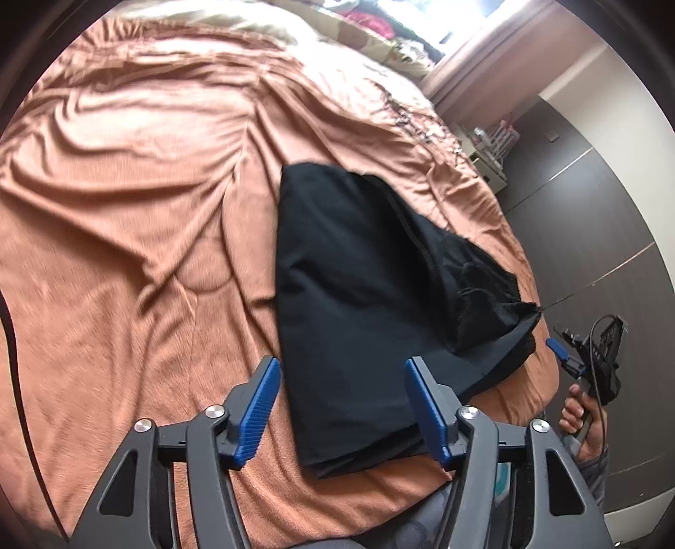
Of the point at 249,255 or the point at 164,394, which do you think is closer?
the point at 164,394

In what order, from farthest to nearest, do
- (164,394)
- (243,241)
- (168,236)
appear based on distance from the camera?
1. (243,241)
2. (168,236)
3. (164,394)

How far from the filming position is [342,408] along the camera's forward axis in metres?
0.18

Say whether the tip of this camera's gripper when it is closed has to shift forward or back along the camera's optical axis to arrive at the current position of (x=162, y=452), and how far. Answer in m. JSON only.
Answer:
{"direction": "back", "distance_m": 0.074}

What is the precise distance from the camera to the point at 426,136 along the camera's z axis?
23.29 inches

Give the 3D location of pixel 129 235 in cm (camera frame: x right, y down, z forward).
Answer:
(-17.7, -4.9, 16.2)

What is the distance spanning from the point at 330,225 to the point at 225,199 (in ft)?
0.36

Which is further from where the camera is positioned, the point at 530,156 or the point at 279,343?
the point at 530,156

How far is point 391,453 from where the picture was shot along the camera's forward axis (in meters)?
0.18

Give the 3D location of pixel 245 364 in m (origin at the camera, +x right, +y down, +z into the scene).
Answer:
(-0.071, 0.055, 0.184)

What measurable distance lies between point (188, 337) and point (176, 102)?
36.0 cm

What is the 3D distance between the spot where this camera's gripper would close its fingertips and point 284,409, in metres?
0.08

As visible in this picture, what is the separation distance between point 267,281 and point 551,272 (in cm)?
164.0

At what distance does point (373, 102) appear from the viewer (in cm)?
53.1

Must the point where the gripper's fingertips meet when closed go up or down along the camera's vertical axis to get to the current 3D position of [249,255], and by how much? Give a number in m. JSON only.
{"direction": "up", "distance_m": 0.068}

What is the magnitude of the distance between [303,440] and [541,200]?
181.3cm

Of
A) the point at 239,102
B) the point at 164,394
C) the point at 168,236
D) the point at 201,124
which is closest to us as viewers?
the point at 164,394

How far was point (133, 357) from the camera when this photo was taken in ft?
0.43

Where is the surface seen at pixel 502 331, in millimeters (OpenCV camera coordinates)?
(244, 57, 329)

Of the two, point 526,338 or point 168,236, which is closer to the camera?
point 168,236

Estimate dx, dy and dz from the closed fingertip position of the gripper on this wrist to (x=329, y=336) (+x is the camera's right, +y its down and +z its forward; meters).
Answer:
(-0.007, 0.000, 0.075)

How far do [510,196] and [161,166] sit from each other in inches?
74.40

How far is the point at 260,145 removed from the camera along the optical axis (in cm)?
29.5

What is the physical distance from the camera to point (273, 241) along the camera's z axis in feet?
0.80

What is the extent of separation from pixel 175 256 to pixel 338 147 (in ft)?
1.07

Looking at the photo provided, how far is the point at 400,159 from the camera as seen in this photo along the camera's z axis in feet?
1.51

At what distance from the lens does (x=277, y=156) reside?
0.30 m
